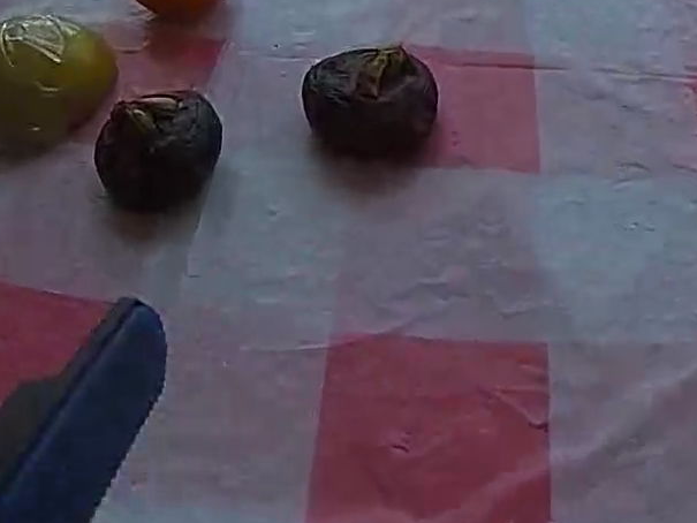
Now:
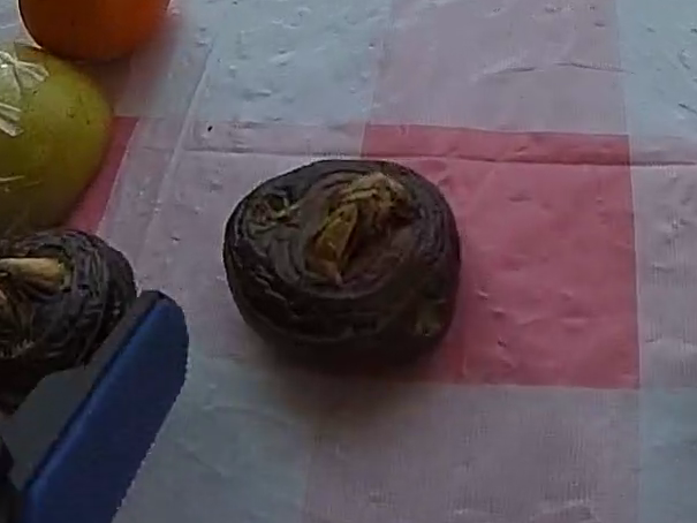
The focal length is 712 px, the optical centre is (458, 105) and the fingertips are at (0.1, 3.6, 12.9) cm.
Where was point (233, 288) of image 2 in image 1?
[307, 106]
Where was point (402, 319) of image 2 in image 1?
[406, 118]
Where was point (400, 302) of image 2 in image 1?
[406, 109]
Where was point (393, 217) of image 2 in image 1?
[406, 67]
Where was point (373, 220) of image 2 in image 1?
[395, 66]
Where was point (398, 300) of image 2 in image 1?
[405, 107]
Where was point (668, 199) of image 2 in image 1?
[556, 85]
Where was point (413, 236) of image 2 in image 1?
[415, 81]
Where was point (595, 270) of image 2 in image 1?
[512, 116]
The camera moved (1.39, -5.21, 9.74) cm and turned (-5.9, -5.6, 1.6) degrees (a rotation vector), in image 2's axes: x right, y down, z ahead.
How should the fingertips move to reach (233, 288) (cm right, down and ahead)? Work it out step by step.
Match in image 1: (307, 106)
Lens distortion: large, but it mostly cancels out here
With the camera's turn undone = (307, 106) rotated by (5.9, 5.6, -1.6) degrees = (377, 36)
Disparity in y = 36 - 288 = -252 px
Pixels from centre = 36 - 105 = -69 px
Depth = (focal length * move down - pixels from centre * move ahead) / disparity = (712 * (-5.21) - (-69) * 9.74) / (-252) = (-3709.52 - (-672.06)) / (-252) = -3037.46 / (-252) = 12.1 cm
Right of the camera: about -4.1 cm
Down from the camera: about 3.3 cm
Offset = (right, down, depth) - fingertips = (-4.1, 3.3, 12.1) - (0.1, 3.6, 12.9) = (-4.2, -0.3, -0.8) cm
Between the fingers? maybe
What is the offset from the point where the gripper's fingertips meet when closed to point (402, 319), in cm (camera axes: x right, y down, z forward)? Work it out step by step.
Match in image 1: (406, 118)
Lens distortion: small
With the camera's turn undone = (406, 118) rotated by (5.9, 5.6, -1.6) degrees = (475, 45)
Disparity in y = 45 - 319 = -274 px
Pixels from centre = 45 - 105 = -60 px
Depth = (focal length * move down - pixels from centre * move ahead) / disparity = (712 * (-5.21) - (-60) * 9.74) / (-274) = (-3709.52 - (-584.4)) / (-274) = -3125.12 / (-274) = 11.4 cm
Right of the camera = (x - centre x) * depth / focal length = (402 - 458) * 11.4 / 712 = -0.9 cm
Down from the camera = (y - centre y) * depth / focal length = (319 - 105) * 11.4 / 712 = 3.4 cm
Offset = (right, down, depth) - fingertips = (-0.9, 3.4, 11.4) - (0.1, 3.6, 12.9) = (-1.0, -0.2, -1.5) cm
Between the fingers? yes
